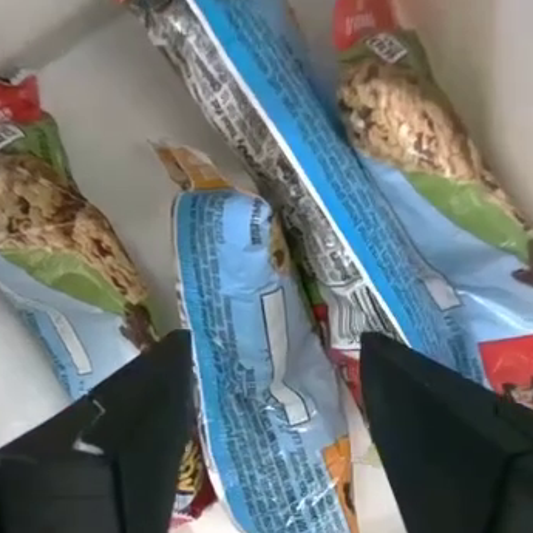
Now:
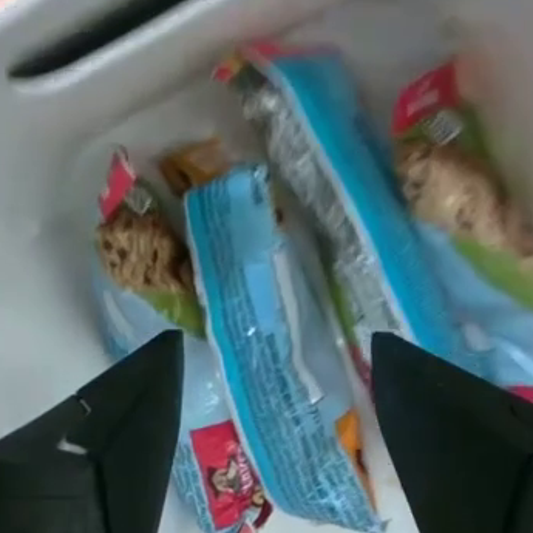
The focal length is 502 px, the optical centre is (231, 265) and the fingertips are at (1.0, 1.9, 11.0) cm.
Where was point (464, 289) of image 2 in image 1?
[427, 233]
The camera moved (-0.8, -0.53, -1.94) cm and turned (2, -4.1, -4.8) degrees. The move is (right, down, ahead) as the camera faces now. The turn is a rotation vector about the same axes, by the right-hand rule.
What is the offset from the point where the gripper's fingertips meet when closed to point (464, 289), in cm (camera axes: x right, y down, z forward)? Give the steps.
In image 1: (427, 233)
Lens distortion: small
With the camera's turn undone = (427, 233) rotated by (-2, 4.1, 4.8) degrees = (471, 268)
Shift in y = 268 - 289 = -21 px
Pixels from centre = 268 - 265 = 3 px
Depth = (focal length * move down - pixels from centre * move ahead) / shift = (502 * (-0.53) - 3 * (-1.94)) / (-21) = (-266.06 - (-5.82)) / (-21) = -260.24 / (-21) = 12.4 cm
Right of the camera = (x - centre x) * depth / focal length = (464 - 231) * 12.4 / 502 = 5.8 cm
Down from the camera = (y - centre y) * depth / focal length = (289 - 265) * 12.4 / 502 = 0.6 cm
Offset = (right, down, depth) - fingertips = (5.8, 0.6, 12.4) - (1.0, 1.9, 11.0) = (4.8, -1.3, 1.4) cm
Between the fingers? no
